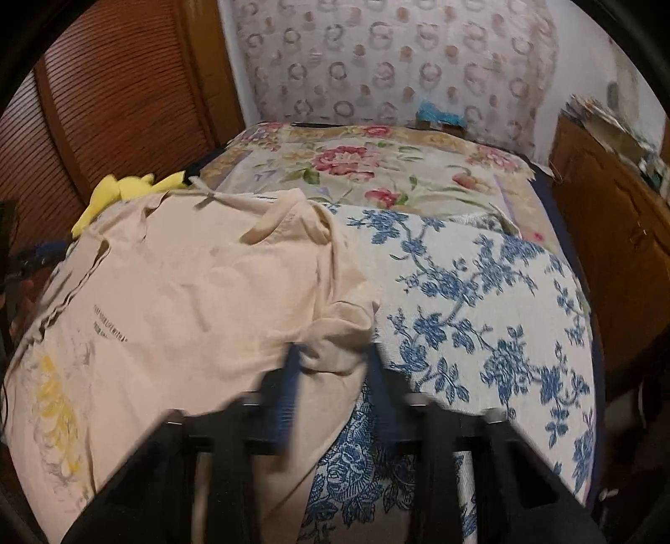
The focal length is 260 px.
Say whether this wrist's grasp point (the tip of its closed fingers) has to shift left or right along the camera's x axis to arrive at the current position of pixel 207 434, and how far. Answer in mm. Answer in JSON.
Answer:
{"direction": "left", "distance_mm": 37}

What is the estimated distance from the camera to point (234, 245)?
15.2 centimetres

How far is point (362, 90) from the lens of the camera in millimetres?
1391

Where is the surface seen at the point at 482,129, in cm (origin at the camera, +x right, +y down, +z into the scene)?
(96.4, -102.3, 127.5)

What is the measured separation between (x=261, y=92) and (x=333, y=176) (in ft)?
5.245

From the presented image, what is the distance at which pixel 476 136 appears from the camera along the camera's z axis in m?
1.325

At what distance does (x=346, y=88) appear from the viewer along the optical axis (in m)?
1.410

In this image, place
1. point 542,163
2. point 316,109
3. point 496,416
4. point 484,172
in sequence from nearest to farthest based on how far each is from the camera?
point 496,416 → point 484,172 → point 542,163 → point 316,109

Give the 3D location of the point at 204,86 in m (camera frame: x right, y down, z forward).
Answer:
(-0.631, -0.970, 0.863)

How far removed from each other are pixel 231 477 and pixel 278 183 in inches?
30.30

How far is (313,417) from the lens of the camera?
9.7 centimetres

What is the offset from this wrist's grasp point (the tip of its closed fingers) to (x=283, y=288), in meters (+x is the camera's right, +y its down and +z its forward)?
(-0.028, -0.035, 0.003)

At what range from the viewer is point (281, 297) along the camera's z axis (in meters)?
0.130

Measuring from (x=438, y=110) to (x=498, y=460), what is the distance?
5.969 ft

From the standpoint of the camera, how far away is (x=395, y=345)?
4.94 inches

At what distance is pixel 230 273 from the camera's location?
0.137m

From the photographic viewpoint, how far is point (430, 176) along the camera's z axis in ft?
2.278

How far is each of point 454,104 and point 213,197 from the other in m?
1.753

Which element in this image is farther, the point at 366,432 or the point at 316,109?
the point at 316,109

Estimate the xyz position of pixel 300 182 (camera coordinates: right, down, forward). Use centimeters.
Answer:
(-9.9, -29.8, 70.6)

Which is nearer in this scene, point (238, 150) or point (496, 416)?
point (496, 416)

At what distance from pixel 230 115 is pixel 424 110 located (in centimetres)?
138.1

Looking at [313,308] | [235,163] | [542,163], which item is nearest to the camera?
[313,308]

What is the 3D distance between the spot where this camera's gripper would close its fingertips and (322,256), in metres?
0.056

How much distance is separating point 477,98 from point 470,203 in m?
1.244

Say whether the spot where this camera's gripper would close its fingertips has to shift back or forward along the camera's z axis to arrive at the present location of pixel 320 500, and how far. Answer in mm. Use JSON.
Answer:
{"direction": "back", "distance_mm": 49}

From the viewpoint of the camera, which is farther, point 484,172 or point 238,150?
point 238,150
